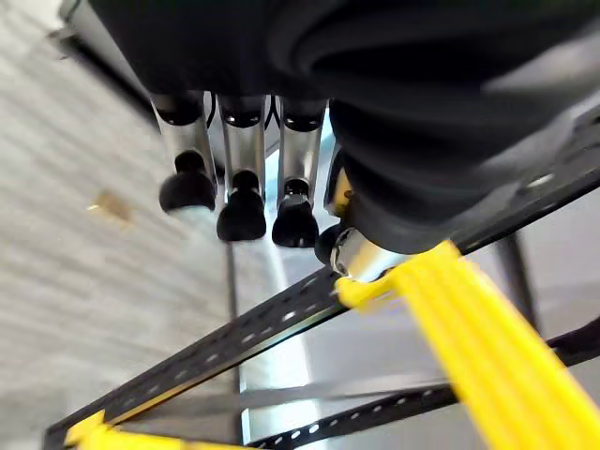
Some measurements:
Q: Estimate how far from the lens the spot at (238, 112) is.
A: That's 4.0 inches.
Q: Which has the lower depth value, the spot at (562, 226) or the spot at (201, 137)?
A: It's the spot at (201, 137).
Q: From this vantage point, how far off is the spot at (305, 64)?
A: Maybe 2.4 inches.
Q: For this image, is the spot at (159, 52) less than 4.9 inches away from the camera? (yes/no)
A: yes
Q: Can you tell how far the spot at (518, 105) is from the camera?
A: It's 1.9 inches away.
